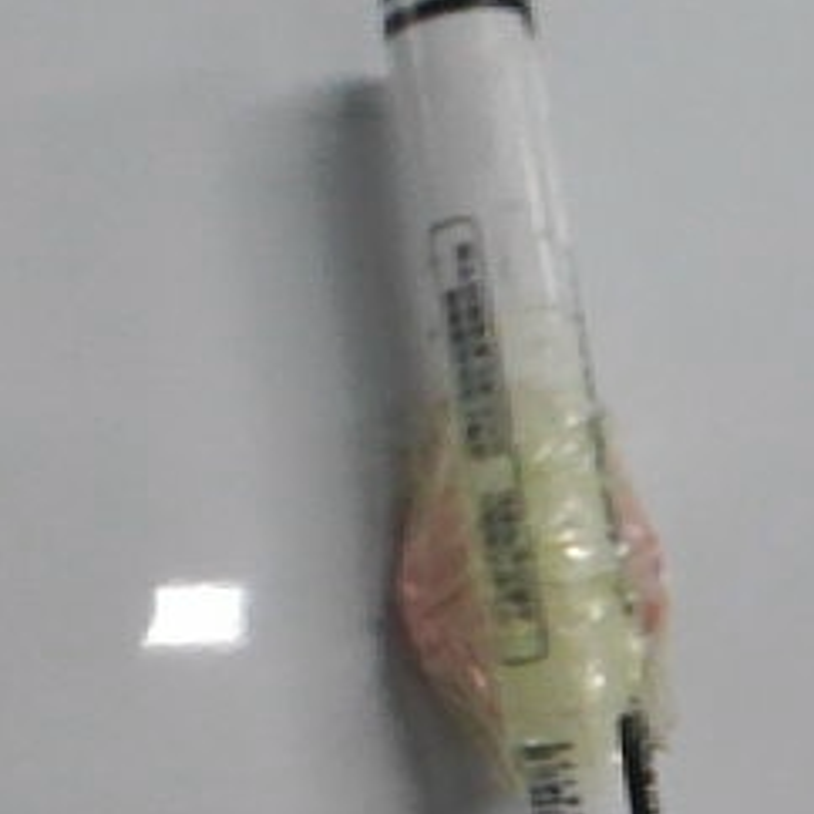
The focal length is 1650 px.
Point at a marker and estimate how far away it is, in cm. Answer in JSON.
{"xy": [533, 623], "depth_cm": 16.7}
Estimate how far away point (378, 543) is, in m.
0.186
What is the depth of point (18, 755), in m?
0.176
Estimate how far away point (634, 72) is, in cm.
19.5
